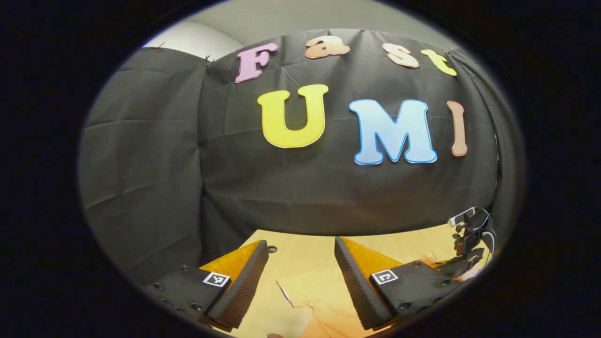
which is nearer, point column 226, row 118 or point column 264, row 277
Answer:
point column 264, row 277
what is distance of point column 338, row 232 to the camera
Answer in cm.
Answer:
64.7
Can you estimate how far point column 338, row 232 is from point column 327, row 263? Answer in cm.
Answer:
20.8
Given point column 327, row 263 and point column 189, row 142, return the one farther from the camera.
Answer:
point column 189, row 142
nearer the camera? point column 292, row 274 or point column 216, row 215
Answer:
point column 292, row 274
